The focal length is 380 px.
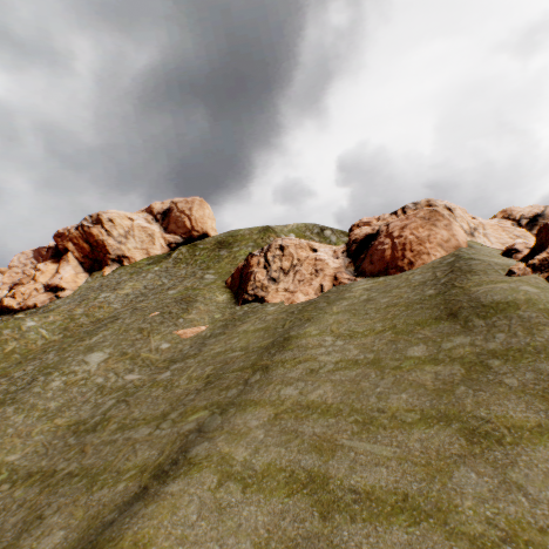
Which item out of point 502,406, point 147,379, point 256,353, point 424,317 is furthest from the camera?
point 147,379

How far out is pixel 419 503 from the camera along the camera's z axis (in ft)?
26.2

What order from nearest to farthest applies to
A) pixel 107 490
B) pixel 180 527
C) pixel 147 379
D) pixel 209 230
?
1. pixel 180 527
2. pixel 107 490
3. pixel 147 379
4. pixel 209 230

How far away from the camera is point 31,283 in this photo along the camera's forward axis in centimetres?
6194

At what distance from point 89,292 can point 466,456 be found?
2053 inches

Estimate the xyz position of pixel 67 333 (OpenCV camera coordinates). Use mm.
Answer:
(-20081, 5896, 38434)

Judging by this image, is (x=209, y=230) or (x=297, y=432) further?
(x=209, y=230)

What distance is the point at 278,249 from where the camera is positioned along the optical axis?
3914cm

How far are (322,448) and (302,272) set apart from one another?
82.0 ft

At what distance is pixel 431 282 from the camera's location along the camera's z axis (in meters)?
21.8

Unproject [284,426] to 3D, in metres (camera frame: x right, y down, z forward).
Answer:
(0.36, 4.97, 12.12)

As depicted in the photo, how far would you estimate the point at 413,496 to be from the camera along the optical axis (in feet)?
27.0

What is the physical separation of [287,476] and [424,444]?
3778mm

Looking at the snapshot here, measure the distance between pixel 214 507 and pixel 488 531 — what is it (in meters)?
6.21

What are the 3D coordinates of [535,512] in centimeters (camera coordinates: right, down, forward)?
(540, 492, 720)

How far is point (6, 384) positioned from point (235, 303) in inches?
715

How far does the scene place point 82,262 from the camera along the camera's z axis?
64588 mm

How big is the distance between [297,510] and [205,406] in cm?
777

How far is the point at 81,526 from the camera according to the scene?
436 inches

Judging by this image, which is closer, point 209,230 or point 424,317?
point 424,317

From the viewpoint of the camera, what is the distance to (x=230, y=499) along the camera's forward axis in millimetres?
9490

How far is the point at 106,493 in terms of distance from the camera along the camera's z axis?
12.4 meters

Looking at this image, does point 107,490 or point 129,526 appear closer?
point 129,526
